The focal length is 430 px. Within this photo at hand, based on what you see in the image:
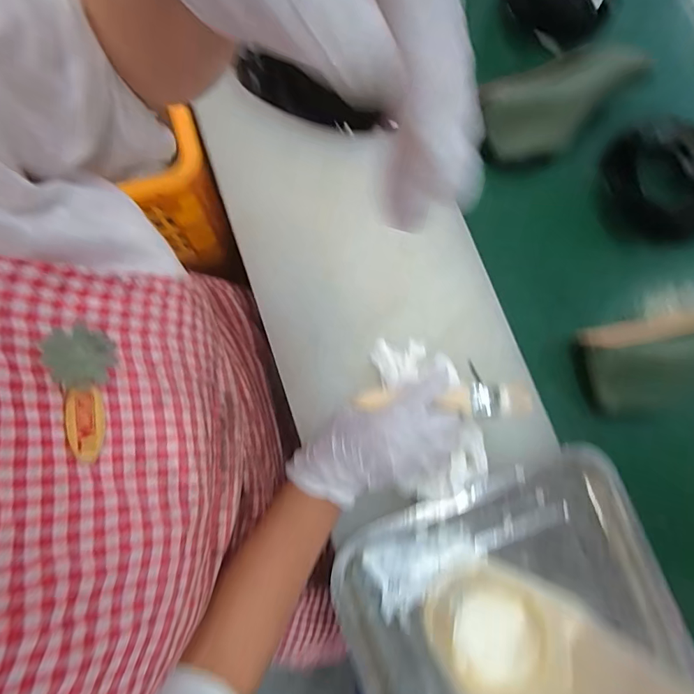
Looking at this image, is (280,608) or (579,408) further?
(579,408)

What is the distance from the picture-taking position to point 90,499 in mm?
220

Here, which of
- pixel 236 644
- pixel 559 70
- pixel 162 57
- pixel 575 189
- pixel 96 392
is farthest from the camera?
pixel 575 189

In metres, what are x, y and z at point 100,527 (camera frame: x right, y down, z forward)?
(-0.126, 0.092, 0.217)

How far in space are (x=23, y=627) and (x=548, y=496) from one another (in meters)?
0.42

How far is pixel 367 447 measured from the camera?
0.35 m

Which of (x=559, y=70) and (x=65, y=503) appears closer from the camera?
(x=65, y=503)

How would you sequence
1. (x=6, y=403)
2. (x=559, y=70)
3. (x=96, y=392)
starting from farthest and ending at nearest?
(x=559, y=70) → (x=96, y=392) → (x=6, y=403)

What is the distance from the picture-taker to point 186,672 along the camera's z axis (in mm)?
286

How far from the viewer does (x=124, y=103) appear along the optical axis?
294mm

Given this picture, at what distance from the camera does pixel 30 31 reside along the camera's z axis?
9.01 inches

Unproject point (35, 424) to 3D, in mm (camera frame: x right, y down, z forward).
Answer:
(-158, 39, 217)

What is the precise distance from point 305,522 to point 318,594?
9.92 inches

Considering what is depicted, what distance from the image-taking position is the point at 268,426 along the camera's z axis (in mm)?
457

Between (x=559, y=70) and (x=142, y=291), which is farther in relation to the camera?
(x=559, y=70)

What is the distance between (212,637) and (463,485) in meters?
0.24

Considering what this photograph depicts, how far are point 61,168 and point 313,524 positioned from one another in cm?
30.8

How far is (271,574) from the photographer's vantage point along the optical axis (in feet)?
1.07

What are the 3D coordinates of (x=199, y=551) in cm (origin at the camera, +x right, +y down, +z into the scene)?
(-9.0, 12.5, 26.1)

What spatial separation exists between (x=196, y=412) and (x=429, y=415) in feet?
0.60

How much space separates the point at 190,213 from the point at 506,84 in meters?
0.43

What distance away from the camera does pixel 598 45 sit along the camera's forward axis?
0.53 meters

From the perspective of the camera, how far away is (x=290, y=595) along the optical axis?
32.2 centimetres
